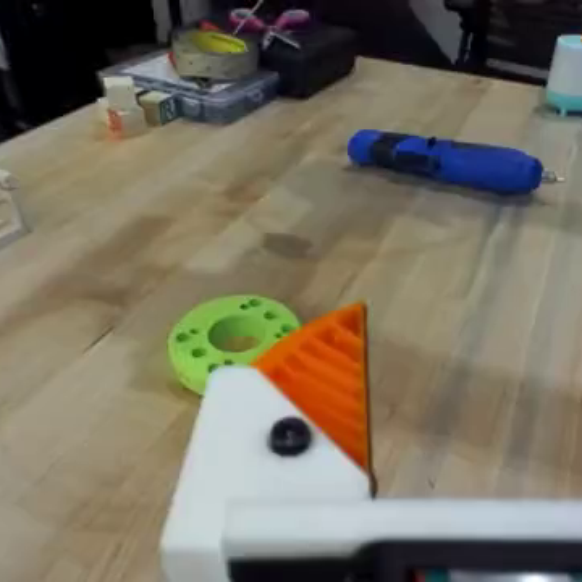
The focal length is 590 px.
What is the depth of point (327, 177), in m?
0.62
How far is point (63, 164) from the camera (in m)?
0.62
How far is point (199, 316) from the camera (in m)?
0.40
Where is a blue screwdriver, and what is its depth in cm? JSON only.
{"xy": [493, 168], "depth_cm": 58.5}
